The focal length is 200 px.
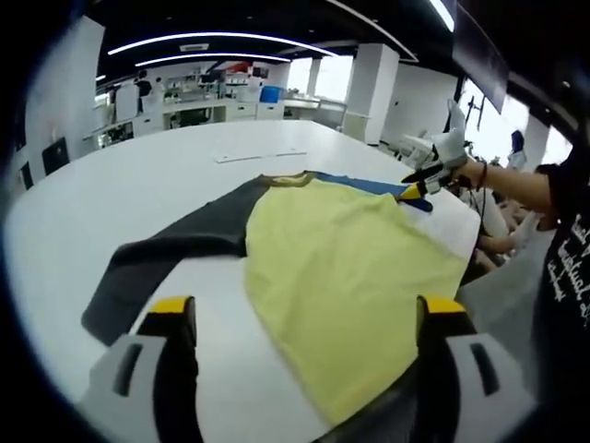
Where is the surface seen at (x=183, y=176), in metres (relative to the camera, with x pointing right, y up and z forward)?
(-0.291, 0.096, 0.400)

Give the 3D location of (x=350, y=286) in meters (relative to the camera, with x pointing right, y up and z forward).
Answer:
(0.061, -0.091, 0.237)

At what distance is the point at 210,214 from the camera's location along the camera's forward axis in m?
0.304

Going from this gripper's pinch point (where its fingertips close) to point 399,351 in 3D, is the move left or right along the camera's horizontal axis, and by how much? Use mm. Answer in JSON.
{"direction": "right", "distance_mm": 112}

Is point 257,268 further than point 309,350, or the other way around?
point 257,268

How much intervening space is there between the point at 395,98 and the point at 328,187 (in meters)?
5.509

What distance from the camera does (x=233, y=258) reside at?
245mm

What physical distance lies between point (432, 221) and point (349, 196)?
0.229 meters

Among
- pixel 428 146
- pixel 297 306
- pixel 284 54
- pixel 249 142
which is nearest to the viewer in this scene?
pixel 297 306

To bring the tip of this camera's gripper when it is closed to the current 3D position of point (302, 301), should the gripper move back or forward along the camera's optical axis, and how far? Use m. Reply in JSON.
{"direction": "forward", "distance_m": 0.086}

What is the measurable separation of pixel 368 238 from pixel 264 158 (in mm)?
380

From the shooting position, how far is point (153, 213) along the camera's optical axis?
0.923ft

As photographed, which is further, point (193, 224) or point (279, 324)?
point (193, 224)

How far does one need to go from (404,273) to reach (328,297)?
13.5cm

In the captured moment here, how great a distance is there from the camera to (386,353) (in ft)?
0.530

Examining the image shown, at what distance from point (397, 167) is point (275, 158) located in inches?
19.24

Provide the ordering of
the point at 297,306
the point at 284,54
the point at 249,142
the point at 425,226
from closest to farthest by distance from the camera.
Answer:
the point at 297,306
the point at 425,226
the point at 249,142
the point at 284,54

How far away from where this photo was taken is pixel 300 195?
15.53 inches

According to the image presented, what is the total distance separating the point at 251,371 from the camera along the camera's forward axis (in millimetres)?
136

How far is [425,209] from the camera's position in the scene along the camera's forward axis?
17.42 inches

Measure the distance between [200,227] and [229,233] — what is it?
5.3 centimetres

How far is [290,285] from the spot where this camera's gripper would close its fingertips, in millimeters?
107

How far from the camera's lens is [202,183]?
1.265 feet

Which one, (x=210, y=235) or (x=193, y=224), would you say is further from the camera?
(x=193, y=224)

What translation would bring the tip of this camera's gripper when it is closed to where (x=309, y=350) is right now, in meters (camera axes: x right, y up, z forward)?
(0.008, -0.085, 0.039)

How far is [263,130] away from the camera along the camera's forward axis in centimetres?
83.4

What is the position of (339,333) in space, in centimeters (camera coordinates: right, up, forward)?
(3.9, -12.8, 18.2)
